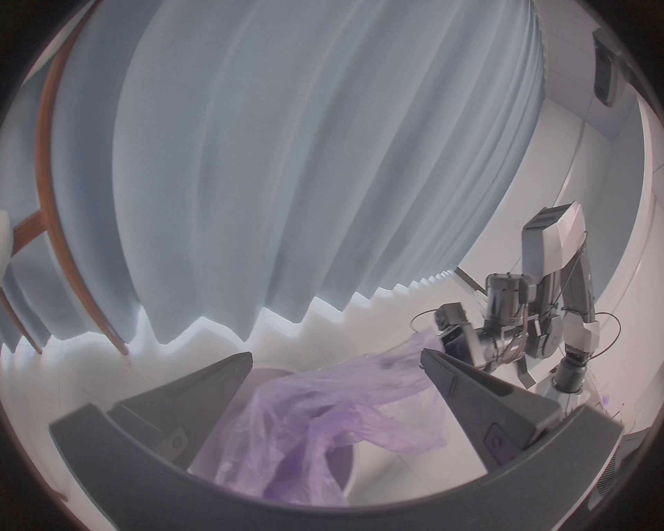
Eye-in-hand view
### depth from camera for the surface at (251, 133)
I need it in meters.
0.199

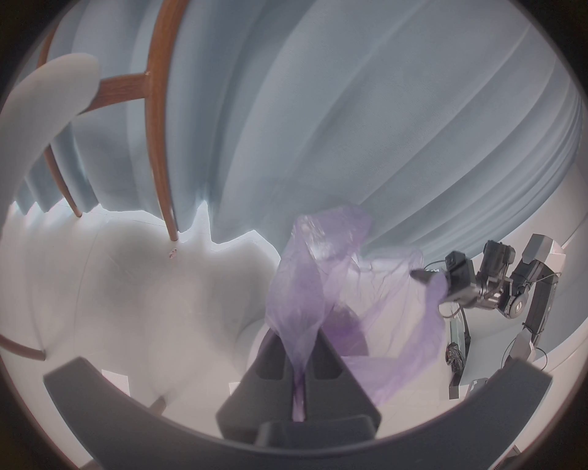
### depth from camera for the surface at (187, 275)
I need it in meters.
0.362

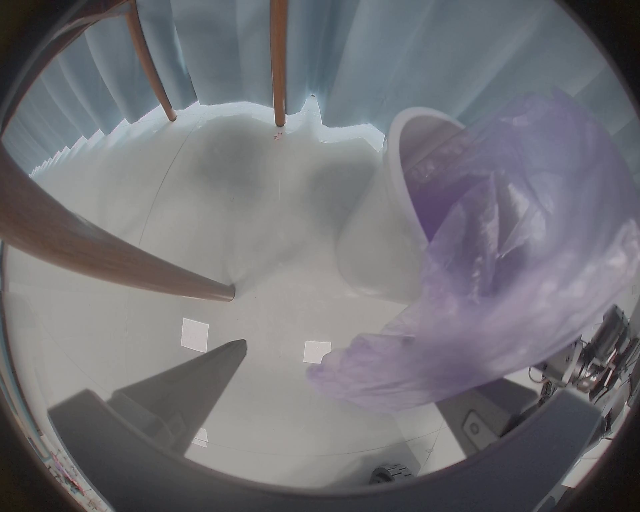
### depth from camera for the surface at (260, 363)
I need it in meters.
0.275

